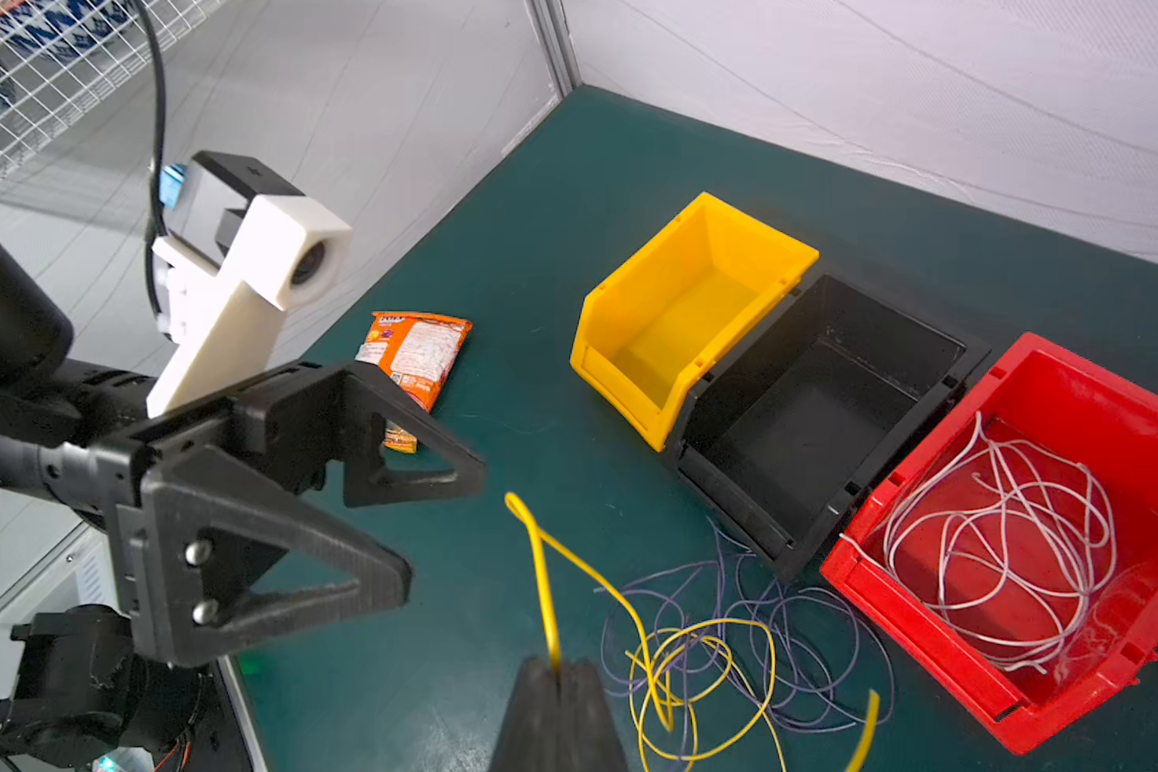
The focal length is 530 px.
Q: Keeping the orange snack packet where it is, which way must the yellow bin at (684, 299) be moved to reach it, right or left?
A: Left
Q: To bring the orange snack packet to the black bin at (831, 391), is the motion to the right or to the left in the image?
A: Right
